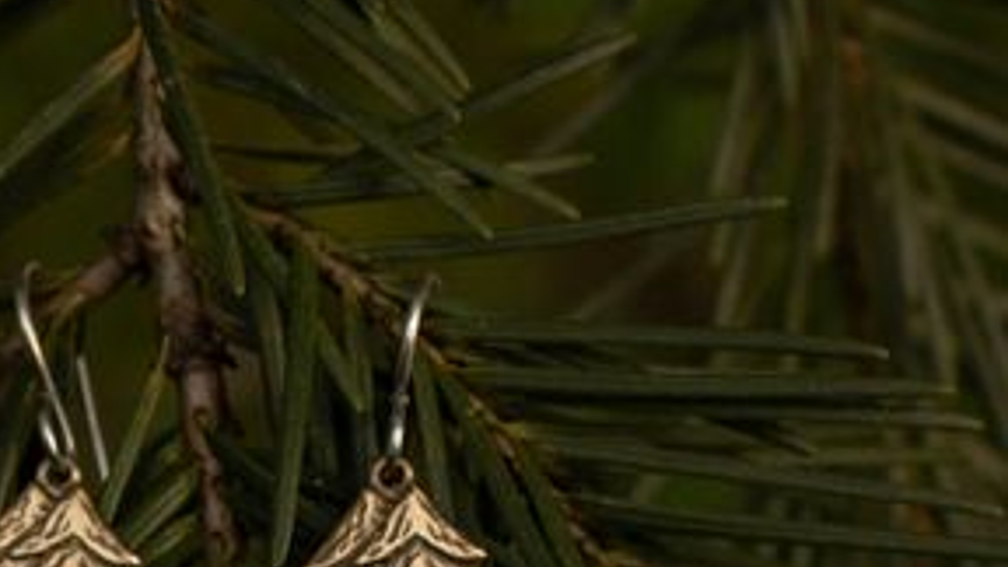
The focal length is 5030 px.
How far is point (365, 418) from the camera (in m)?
0.341
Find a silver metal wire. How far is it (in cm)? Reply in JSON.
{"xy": [43, 372], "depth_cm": 35.0}
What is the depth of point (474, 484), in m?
0.348
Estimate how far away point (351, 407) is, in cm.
34.5
